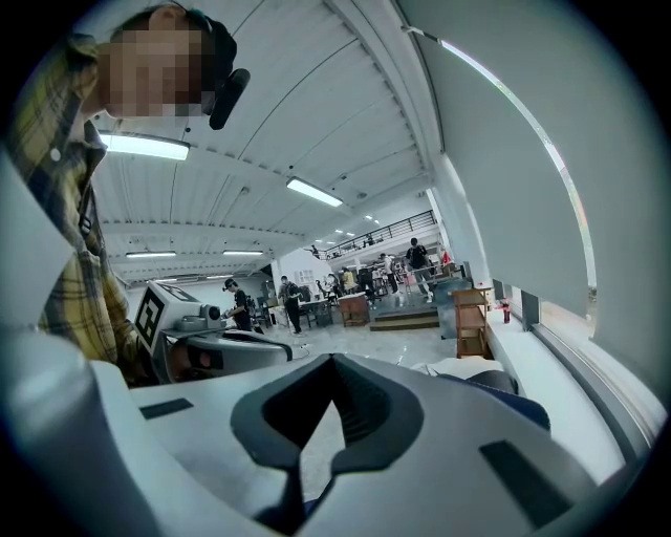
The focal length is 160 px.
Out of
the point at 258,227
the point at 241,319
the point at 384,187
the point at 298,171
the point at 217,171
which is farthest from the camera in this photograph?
the point at 258,227

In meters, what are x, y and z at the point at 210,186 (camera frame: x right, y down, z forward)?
(-1.822, -1.279, 1.767)

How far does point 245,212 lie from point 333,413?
11.217ft

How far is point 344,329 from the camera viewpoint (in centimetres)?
361.1

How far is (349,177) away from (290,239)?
2.549 metres

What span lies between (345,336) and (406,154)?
3558 millimetres

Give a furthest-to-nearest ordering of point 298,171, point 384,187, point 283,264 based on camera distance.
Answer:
point 283,264
point 384,187
point 298,171

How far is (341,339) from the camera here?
3019mm

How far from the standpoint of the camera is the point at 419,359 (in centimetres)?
162.9

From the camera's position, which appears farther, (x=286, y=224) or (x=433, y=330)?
(x=286, y=224)

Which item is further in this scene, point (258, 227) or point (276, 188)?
point (258, 227)

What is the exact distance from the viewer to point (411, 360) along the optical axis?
65.62 inches

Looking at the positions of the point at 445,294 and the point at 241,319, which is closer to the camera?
the point at 445,294

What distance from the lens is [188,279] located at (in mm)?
4227

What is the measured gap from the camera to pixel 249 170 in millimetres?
1739

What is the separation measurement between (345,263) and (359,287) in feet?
3.552

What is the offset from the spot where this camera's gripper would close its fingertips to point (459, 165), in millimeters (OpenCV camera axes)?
(1444, -1317, 1232)

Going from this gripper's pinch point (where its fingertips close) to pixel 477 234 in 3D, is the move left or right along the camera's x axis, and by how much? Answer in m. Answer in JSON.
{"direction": "right", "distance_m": 1.784}

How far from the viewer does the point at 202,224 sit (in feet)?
8.574

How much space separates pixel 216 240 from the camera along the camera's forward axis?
342.0cm

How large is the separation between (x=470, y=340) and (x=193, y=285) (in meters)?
7.139

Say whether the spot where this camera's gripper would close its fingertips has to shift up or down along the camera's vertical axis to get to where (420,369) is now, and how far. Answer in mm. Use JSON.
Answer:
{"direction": "down", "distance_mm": 752}

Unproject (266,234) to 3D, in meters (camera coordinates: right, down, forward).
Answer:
(-1.798, -1.037, 3.875)

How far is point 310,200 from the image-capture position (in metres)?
3.006

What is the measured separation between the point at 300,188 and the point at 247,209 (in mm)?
1358

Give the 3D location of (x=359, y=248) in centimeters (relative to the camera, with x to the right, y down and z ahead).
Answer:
(79.6, -88.6, 530.6)

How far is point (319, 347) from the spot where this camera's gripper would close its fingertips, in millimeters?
3034
